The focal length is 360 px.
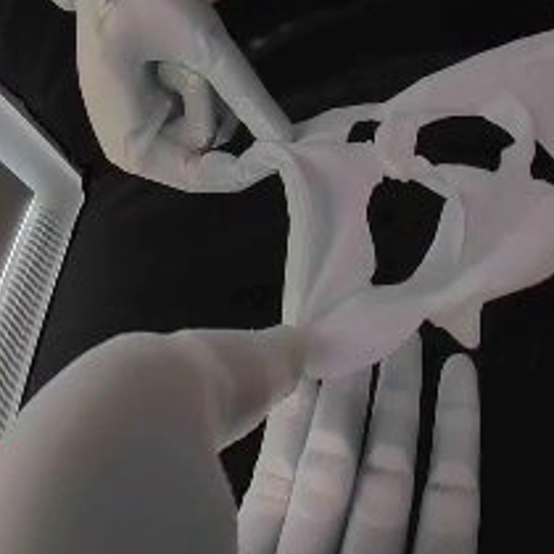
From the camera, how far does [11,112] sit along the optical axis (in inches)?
44.97

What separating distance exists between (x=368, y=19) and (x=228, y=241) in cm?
66.9

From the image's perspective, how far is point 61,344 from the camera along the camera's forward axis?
105.9 cm

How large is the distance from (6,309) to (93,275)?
37.6 centimetres

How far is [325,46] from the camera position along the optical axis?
1.010 meters

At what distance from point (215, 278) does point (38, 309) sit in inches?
33.55

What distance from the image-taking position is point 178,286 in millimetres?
886

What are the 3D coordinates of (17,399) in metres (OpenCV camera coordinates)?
(-0.949, 0.323, 1.042)

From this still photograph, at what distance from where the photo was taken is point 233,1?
104.5 centimetres

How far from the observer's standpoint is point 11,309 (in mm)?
1087

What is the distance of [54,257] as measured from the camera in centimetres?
127.3

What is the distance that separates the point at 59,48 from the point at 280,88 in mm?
806

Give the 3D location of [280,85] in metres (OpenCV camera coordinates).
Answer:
(0.027, -0.454, 1.047)

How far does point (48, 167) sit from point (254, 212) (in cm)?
99.1

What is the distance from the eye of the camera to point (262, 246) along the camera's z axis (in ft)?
2.638

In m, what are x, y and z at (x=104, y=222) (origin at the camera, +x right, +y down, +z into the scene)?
(-0.623, -0.184, 1.230)

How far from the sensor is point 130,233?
1104mm

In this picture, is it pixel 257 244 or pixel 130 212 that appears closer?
pixel 257 244

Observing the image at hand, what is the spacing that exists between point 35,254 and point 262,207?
3.139 ft

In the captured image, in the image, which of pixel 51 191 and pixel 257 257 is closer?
pixel 257 257
